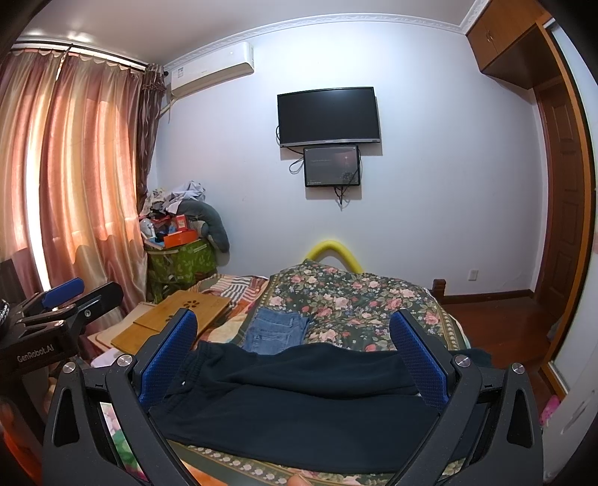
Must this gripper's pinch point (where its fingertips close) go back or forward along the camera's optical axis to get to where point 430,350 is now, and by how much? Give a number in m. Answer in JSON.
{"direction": "back", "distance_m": 0.053}

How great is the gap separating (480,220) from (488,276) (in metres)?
0.524

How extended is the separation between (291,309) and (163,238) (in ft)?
4.132

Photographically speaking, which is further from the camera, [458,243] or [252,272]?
[252,272]

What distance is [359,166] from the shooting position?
4.870ft

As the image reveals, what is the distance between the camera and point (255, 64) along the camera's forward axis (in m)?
1.481

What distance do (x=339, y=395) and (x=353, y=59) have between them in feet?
6.606

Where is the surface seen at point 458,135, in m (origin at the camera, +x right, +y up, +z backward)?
(1.261, 0.869, -1.270)

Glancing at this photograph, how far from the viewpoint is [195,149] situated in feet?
5.945

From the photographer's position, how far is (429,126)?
132.1cm

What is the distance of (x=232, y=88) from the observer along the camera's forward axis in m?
1.588

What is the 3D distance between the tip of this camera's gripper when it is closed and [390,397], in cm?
39.2

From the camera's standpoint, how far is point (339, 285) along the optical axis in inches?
37.04

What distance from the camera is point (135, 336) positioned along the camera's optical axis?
700 millimetres

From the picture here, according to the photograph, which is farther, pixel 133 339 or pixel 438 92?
pixel 438 92

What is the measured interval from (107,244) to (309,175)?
1635 mm

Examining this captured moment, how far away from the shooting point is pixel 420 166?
1429 millimetres

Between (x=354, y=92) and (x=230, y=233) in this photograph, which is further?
(x=230, y=233)

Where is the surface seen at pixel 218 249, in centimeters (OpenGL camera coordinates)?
(-66.3, -0.7, -200.3)

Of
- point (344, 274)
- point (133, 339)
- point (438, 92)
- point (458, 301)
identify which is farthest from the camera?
point (458, 301)

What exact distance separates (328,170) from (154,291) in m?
1.777

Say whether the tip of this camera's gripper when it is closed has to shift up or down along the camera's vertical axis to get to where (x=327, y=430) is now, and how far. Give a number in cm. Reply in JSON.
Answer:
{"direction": "down", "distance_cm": 26.9}

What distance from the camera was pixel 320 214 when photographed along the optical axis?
171.3cm

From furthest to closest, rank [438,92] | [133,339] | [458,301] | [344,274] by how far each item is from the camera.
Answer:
[458,301] → [438,92] → [344,274] → [133,339]

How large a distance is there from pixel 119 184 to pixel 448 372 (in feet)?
6.831

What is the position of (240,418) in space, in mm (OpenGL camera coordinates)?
(-94, -303, -327)

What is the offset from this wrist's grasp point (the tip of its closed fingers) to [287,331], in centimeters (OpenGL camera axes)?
(-1.6, -23.4, -60.2)
